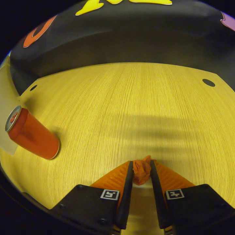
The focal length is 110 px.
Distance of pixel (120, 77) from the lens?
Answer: Its depth is about 36.2 centimetres.
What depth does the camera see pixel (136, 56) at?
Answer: About 42.2 centimetres from the camera.
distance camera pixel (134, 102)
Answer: 26.1 centimetres, roughly.
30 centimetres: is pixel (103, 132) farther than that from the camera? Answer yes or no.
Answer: no
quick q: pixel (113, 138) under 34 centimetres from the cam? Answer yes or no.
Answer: yes
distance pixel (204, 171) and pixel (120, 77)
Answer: About 40.2 centimetres apart.
